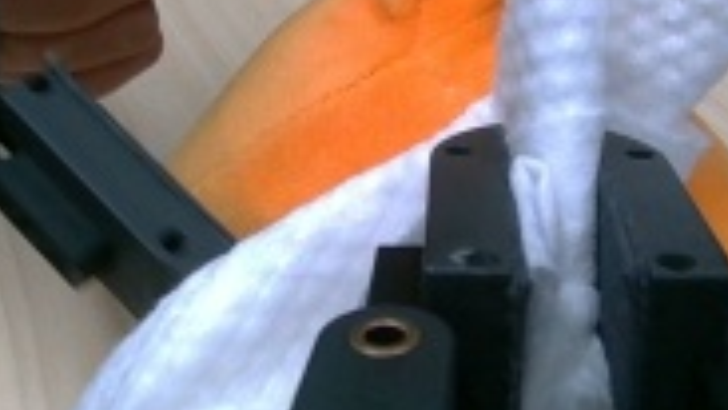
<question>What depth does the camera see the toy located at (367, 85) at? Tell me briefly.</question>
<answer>Roughly 5.6 in from the viewpoint.</answer>
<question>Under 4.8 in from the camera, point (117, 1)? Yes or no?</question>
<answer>no</answer>
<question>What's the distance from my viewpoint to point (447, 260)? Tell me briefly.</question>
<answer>Around 2.9 in.</answer>
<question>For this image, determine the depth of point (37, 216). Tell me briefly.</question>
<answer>Somewhere near 5.5 in.</answer>
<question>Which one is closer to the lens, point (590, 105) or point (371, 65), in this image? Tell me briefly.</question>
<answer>Point (590, 105), by the look of it.</answer>
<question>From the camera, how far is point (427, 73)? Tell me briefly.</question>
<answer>The camera is 5.6 in from point (427, 73).</answer>
